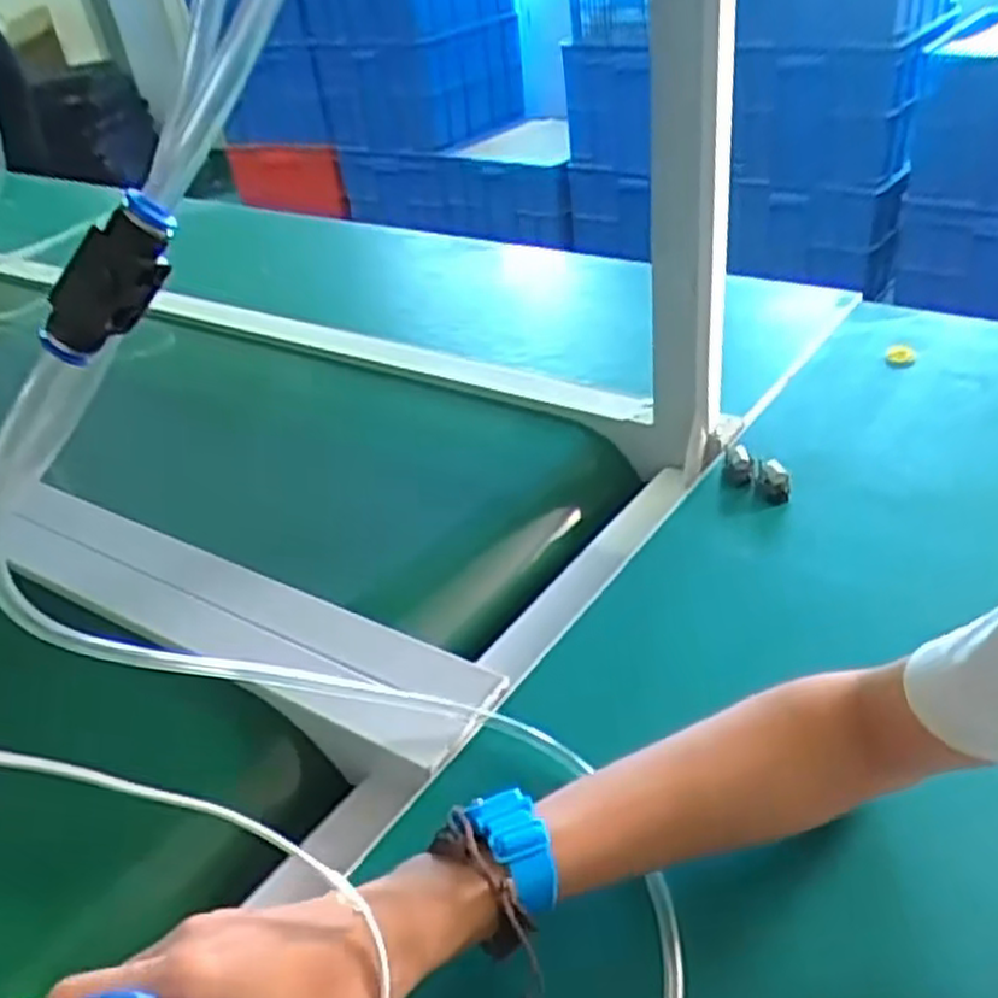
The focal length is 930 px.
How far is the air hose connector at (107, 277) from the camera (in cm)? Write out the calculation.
Opposite edges: (158, 205), (61, 358)
Physical size: about 4.8 cm
Size in pixels = sqrt((158 - 61)^2 + (358 - 205)^2) = 181 px
Depth = focal length * physical size / size in pixels = 930 * 4.8 / 181 = 24.7 cm
